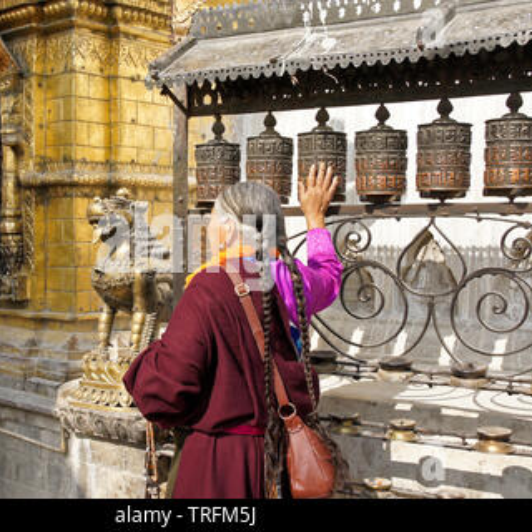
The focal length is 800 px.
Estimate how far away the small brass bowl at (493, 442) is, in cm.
392.4
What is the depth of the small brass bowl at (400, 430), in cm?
410.9
